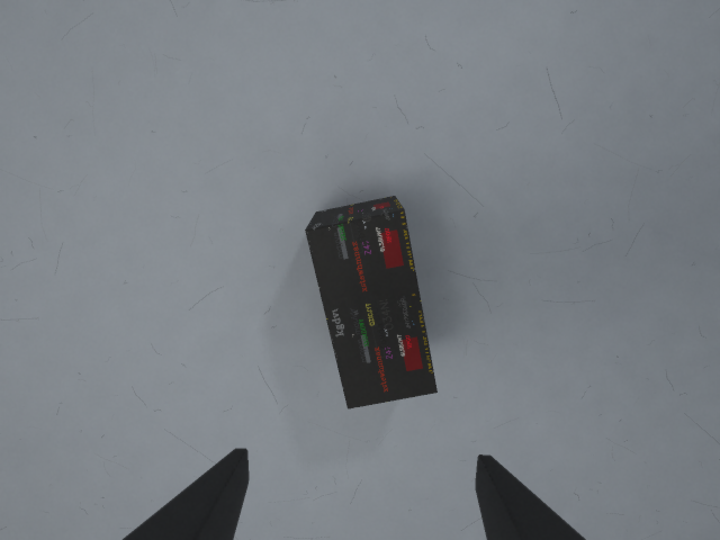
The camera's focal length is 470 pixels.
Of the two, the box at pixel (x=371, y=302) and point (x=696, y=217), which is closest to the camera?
The box at pixel (x=371, y=302).
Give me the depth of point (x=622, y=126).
Approx. 0.256 m.
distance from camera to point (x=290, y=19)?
Approx. 0.242 m.
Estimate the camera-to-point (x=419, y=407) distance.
Approx. 0.301 m.
